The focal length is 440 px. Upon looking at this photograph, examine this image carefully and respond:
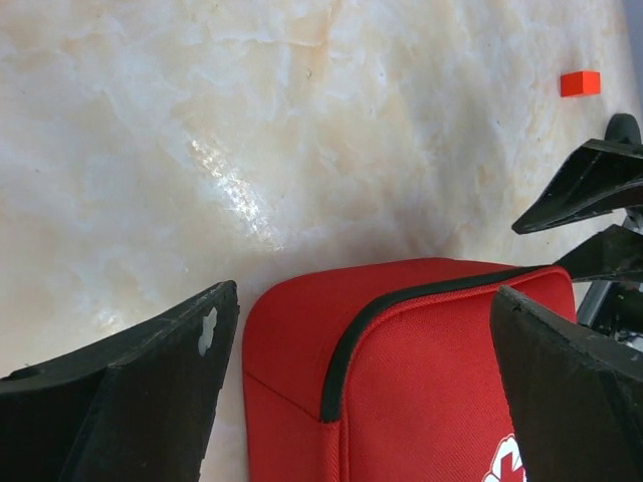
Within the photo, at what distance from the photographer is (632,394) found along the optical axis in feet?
0.22

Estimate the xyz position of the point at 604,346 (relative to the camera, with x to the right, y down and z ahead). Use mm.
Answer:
(59, 22, 86)

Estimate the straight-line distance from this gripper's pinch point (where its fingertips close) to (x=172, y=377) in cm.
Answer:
6.7

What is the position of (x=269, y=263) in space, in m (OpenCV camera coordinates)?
(-0.031, 0.014, 0.271)

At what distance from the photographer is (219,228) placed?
0.822 feet

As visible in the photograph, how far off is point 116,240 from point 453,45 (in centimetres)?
30.5

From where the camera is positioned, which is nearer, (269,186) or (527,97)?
(269,186)

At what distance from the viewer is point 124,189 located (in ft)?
0.72

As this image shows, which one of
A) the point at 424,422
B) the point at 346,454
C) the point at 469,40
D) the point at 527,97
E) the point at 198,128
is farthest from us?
the point at 527,97

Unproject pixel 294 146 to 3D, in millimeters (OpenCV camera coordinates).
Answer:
(-16, -60, 276)

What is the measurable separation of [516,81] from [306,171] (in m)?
0.28

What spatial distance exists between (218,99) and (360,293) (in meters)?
0.13

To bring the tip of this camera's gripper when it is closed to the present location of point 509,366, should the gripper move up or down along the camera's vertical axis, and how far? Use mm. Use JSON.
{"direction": "down", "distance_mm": 18}

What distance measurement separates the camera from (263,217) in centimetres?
26.6

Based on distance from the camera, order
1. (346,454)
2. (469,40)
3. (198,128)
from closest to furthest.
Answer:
(346,454), (198,128), (469,40)

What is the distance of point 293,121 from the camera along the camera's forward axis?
274 millimetres

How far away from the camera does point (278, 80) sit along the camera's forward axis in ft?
0.87

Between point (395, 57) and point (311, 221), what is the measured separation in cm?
14.3

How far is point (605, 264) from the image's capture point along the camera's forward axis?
1.008ft

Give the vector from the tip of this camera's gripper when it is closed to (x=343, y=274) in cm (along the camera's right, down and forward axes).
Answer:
(0.1, 0.2, 12.6)

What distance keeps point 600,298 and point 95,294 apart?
2.062ft

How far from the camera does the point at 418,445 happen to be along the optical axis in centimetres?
21.4

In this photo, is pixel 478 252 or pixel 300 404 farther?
pixel 478 252

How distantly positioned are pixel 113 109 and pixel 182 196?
0.05 m

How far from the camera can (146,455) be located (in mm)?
92

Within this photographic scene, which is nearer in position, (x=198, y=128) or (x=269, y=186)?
(x=198, y=128)

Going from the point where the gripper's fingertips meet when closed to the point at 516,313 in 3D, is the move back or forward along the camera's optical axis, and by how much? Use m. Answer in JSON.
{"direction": "back", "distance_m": 0.030}
